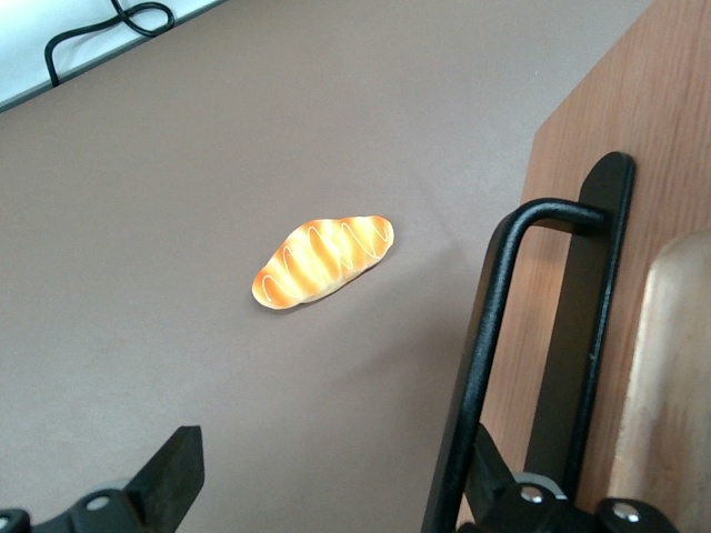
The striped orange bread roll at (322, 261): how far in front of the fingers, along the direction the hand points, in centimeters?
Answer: 21.1 centimeters
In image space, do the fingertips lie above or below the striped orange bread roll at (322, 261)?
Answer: below
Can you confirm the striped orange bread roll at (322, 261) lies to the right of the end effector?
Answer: no
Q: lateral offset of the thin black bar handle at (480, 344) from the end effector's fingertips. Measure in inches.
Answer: right by 1.9 inches
